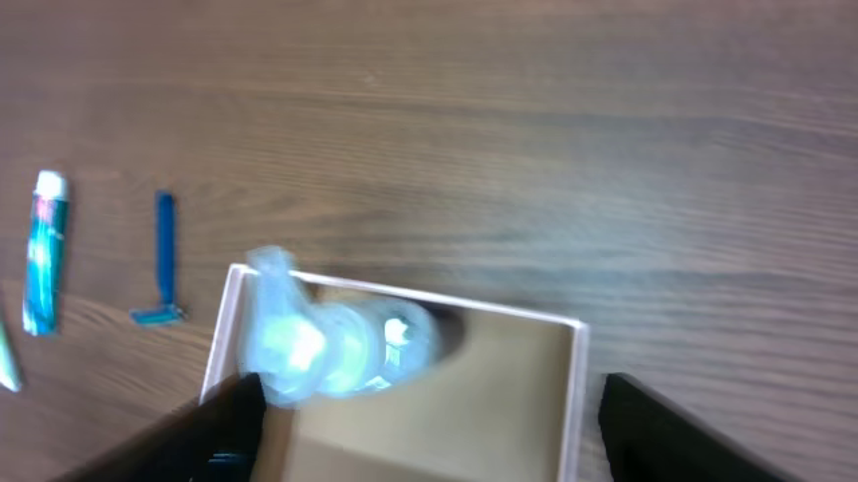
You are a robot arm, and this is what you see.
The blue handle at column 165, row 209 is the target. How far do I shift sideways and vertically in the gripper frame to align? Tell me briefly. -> It's 23.0 centimeters to the left and 6.2 centimeters down.
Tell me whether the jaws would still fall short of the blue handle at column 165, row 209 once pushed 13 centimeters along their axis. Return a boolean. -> true
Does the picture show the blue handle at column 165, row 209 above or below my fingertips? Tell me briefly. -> The blue handle at column 165, row 209 appears above the fingertips in the picture.
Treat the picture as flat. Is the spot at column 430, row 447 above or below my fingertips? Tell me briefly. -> In the picture, the spot at column 430, row 447 is below the fingertips.
